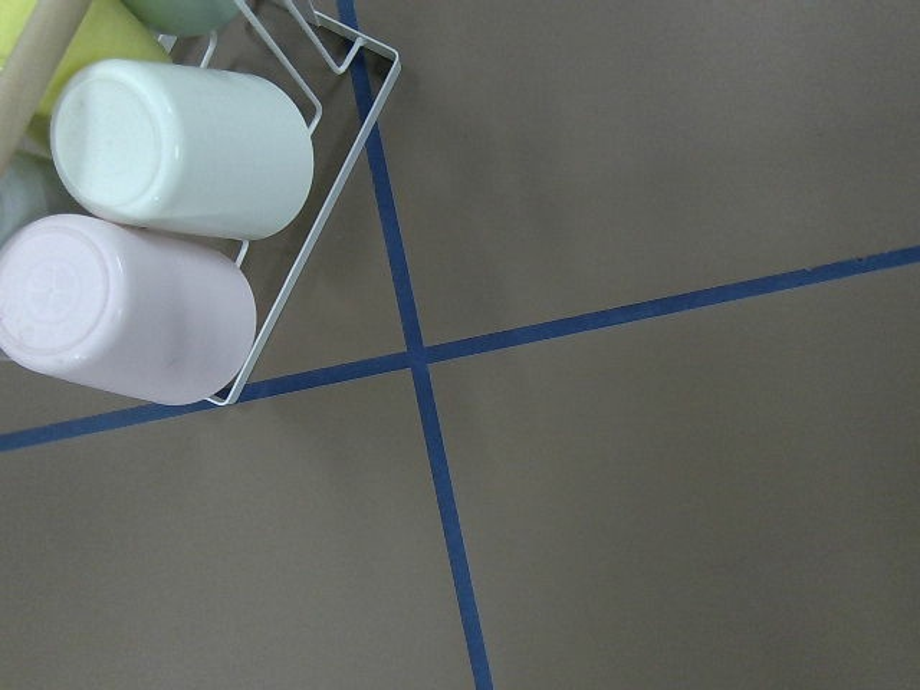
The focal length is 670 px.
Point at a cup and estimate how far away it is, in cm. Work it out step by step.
Pixel: (141, 315)
Edges: (103, 390), (142, 231)
Apparent span = √((142 - 103)² + (390 - 231)²) = 164 px
True span ≈ 6.1 cm
Depth = focal length × true span / apparent span = 670 × 6.1 / 164 = 24.9 cm
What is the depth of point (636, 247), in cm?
39.4
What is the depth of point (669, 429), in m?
0.390
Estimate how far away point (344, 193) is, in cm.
39.6
